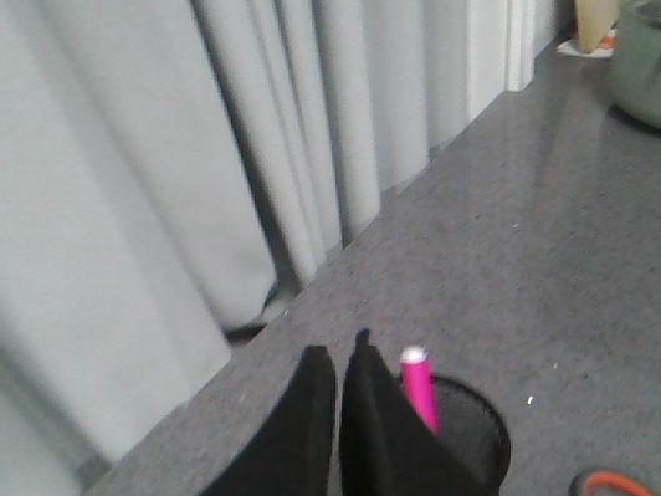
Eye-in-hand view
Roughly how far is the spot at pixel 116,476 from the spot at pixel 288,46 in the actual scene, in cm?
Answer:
approx. 35.9 centimetres
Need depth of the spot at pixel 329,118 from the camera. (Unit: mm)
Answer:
approx. 613 millimetres
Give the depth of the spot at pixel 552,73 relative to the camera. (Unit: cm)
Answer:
approx. 91.0 centimetres
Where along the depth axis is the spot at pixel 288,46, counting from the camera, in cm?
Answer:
approx. 52.0 centimetres
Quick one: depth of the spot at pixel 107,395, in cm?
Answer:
approx. 43.0 centimetres
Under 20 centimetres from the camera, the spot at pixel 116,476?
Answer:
no
